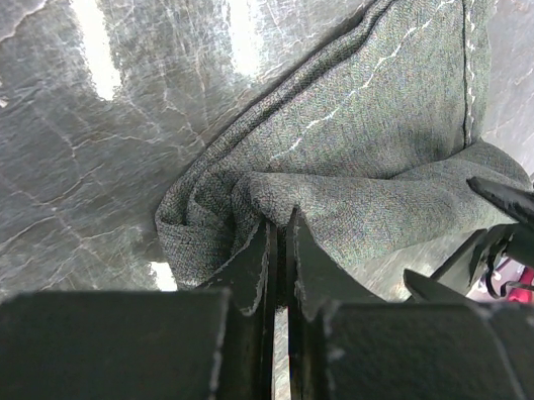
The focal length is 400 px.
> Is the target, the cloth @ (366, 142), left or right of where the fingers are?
Right.
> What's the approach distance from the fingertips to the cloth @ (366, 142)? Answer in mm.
About 55 millimeters.
